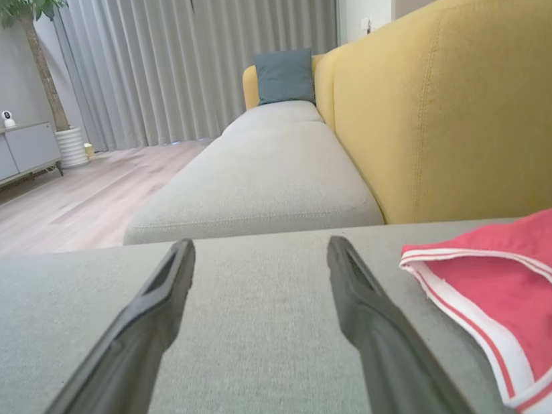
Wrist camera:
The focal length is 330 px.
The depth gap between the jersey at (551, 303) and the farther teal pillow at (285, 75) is 2.47 meters.
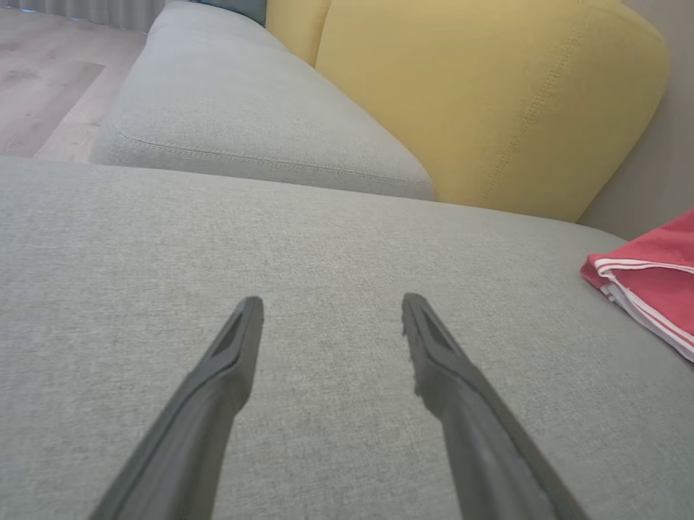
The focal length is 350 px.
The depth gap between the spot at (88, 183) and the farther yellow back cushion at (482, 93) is 0.37 meters.
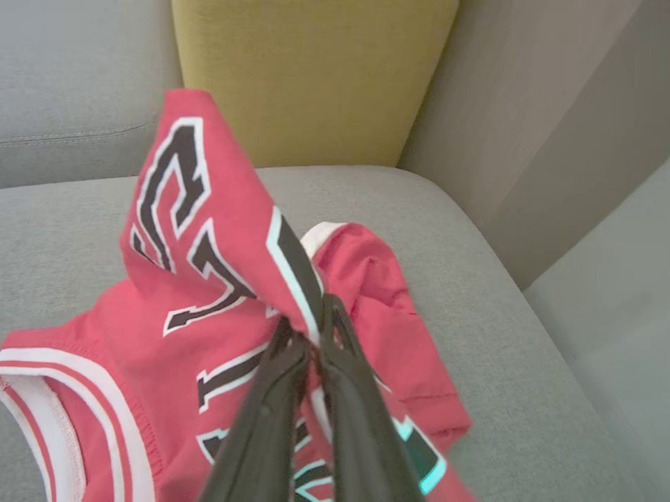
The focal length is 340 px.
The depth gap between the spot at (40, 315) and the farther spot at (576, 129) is 0.12 meters.
